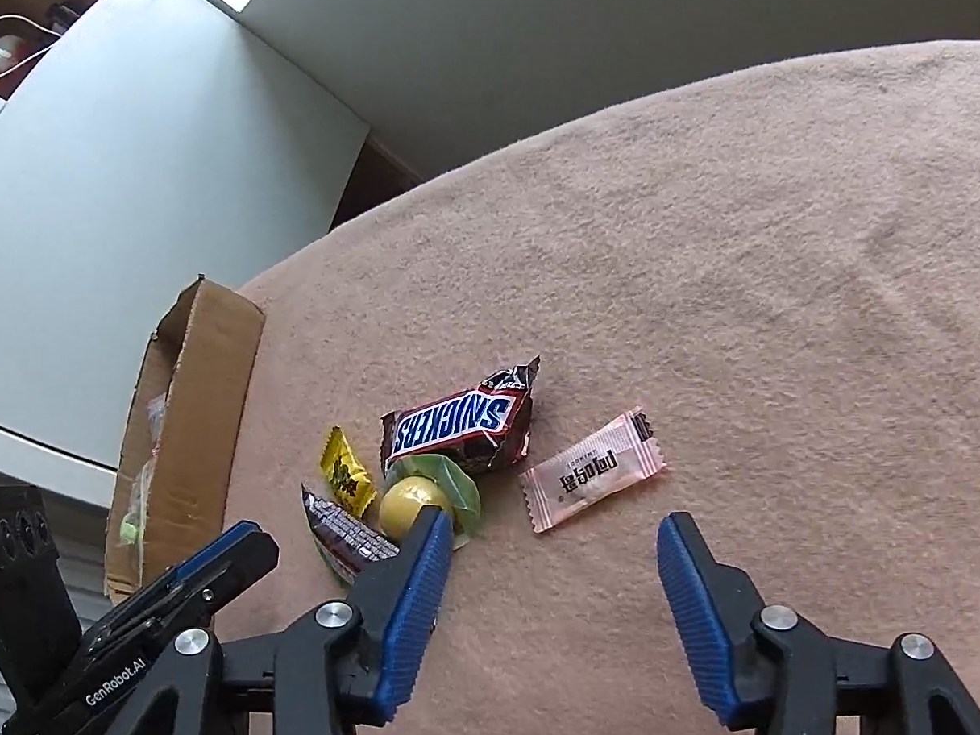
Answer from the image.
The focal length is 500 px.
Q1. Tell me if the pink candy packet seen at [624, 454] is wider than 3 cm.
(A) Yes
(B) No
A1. B

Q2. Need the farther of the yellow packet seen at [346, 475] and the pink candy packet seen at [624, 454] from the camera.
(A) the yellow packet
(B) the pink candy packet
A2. A

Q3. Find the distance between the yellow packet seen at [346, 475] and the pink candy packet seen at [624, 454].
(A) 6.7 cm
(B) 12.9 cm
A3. B

